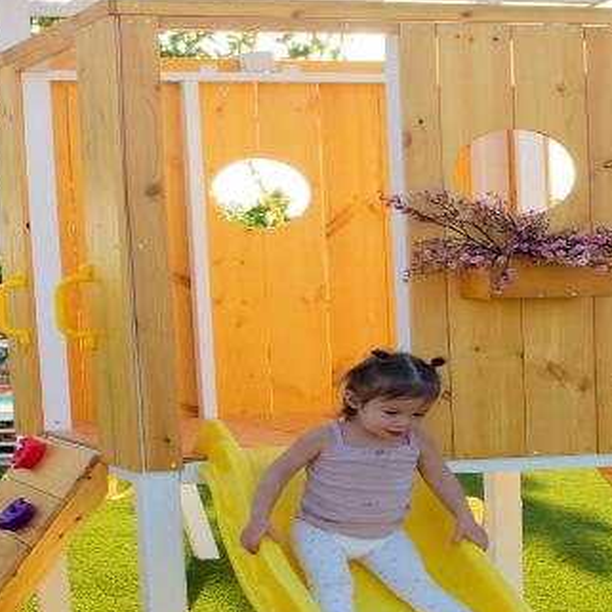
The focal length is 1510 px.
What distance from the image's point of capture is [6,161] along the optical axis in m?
6.64

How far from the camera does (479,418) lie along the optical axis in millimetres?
5607

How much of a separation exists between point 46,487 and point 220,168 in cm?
230

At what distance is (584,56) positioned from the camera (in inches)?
222

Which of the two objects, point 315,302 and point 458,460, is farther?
point 315,302

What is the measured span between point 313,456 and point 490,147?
9.42ft

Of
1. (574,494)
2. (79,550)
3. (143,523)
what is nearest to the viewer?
(143,523)

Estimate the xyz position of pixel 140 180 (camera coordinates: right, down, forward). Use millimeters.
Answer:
(-564, -425, 5185)

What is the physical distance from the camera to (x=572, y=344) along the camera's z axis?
18.6 ft

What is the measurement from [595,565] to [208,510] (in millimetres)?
3524

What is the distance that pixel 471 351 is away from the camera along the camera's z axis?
5587mm

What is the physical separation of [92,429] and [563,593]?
308 centimetres

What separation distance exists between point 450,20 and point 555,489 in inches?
292

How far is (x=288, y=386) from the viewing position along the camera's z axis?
7.78 meters

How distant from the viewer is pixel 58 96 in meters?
7.10

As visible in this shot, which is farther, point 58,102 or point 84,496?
point 58,102

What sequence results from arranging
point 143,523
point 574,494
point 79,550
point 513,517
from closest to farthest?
point 143,523 < point 513,517 < point 79,550 < point 574,494

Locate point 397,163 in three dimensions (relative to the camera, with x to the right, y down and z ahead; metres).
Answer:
(0.33, -0.52, 5.54)

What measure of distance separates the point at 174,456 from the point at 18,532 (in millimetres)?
799

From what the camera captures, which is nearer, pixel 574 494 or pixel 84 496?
pixel 84 496

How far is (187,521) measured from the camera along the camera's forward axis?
9.46 m

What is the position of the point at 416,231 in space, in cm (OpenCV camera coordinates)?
(40, -27, 553)

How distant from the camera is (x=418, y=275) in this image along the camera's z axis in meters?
5.51
